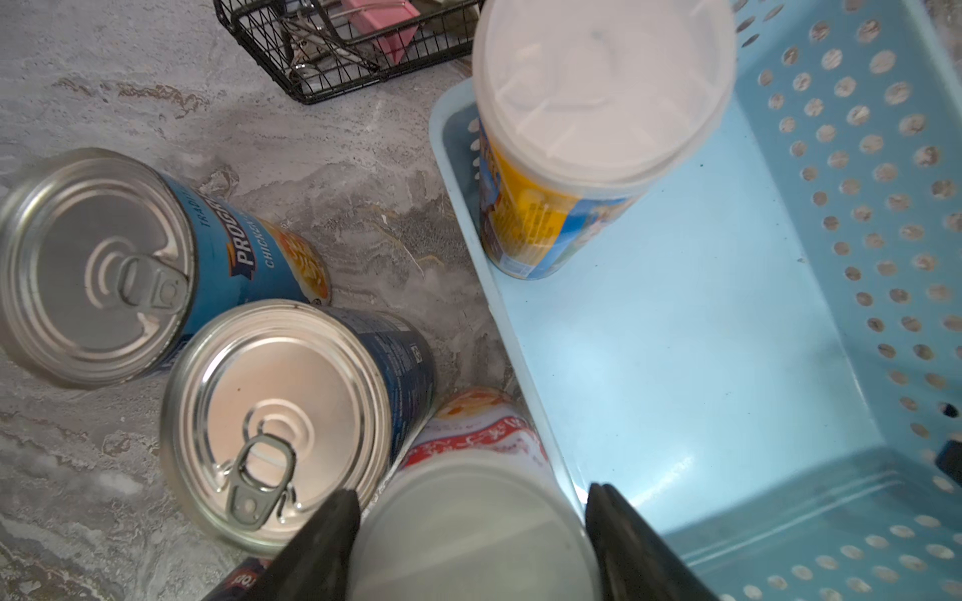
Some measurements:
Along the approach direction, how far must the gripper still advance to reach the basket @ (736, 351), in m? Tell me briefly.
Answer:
0.118 meters forward.
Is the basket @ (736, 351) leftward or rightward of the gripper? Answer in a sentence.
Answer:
I'm going with right.
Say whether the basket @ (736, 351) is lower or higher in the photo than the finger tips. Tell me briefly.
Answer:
The basket @ (736, 351) is higher in the photo.
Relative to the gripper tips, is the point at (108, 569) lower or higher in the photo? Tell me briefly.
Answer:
The point at (108, 569) is lower in the photo.
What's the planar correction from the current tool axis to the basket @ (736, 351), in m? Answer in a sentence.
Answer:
Move 0.170 meters right and 0.033 meters down.
